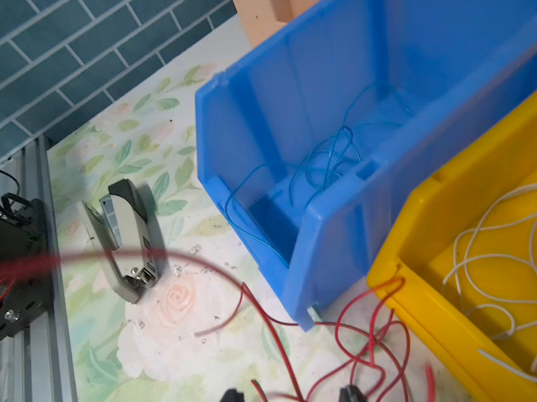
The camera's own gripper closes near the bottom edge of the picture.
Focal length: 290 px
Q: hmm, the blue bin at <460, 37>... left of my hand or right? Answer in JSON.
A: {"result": "right"}
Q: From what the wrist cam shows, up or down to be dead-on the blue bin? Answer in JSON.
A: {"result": "up"}
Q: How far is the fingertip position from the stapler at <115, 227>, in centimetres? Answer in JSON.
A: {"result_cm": 28.0}
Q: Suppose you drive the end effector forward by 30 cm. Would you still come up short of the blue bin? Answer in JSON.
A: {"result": false}
